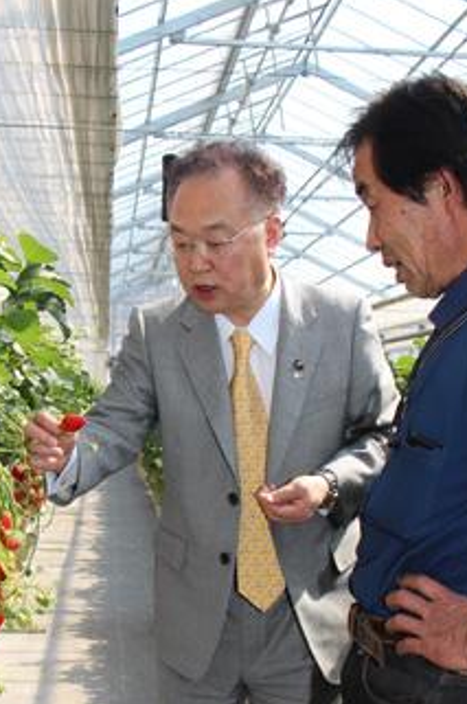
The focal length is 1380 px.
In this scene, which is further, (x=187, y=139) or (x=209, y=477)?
(x=187, y=139)

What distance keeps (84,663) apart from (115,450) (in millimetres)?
3249

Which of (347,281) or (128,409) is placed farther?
(347,281)

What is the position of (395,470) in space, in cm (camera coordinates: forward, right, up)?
(180, 21, -15)

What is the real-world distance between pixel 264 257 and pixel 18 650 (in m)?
3.73

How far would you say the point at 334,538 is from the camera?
2465 mm

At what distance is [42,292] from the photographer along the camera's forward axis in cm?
307

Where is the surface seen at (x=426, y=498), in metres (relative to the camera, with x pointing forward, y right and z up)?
(1.73, 0.24, -0.18)

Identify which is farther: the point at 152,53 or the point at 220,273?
the point at 152,53

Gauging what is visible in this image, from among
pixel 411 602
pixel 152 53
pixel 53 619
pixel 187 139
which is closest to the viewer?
pixel 411 602

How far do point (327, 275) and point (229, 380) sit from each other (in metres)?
23.3

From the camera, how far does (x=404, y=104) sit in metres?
1.76

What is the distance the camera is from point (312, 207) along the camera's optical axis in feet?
75.7

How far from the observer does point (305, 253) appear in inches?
999

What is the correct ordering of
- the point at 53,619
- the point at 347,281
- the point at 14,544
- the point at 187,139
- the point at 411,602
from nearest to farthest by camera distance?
the point at 411,602, the point at 14,544, the point at 53,619, the point at 187,139, the point at 347,281

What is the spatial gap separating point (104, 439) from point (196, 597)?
34 centimetres

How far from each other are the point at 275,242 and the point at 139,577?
5579 mm

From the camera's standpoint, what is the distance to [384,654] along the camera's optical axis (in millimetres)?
1806

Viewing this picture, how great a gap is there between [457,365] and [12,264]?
157 centimetres

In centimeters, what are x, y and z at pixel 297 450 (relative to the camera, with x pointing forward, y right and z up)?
(244, 11, -17)

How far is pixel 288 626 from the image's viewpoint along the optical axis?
2.40 metres

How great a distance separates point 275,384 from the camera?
2.44 meters

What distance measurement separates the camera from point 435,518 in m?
1.73
